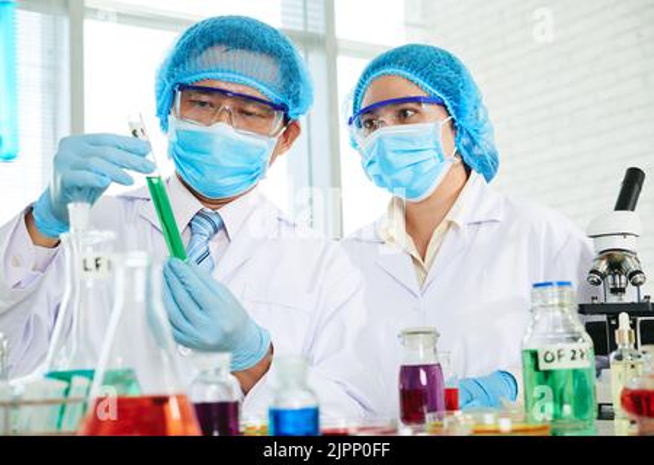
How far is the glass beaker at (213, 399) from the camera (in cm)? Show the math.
Edge pixels: (214, 353), (213, 435)
Actual size ≈ 7.3 cm
Apparent size = √((214 − 213)² + (435 − 353)²) = 82 px
Focal length ≈ 820 px
Distance = focal length × actual size / apparent size = 820 × 7.3 / 82 = 73.0 cm
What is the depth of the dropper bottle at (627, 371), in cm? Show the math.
Edge pixels: (626, 313), (626, 419)
Actual size ≈ 14.3 cm
Apparent size = 419 − 313 = 106 px
Distance = focal length × actual size / apparent size = 820 × 14.3 / 106 = 110.6 cm
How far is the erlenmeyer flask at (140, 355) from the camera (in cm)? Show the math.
Edge pixels: (140, 252), (140, 435)
Actual size ≈ 14.2 cm
Apparent size = 435 − 252 = 183 px
Distance = focal length × actual size / apparent size = 820 × 14.2 / 183 = 63.6 cm
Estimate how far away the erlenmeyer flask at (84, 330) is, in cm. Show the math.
Edge pixels: (88, 204), (59, 429)
Actual size ≈ 22.1 cm
Apparent size = √((88 − 59)² + (429 − 204)²) = 227 px
Distance = focal length × actual size / apparent size = 820 × 22.1 / 227 = 79.8 cm
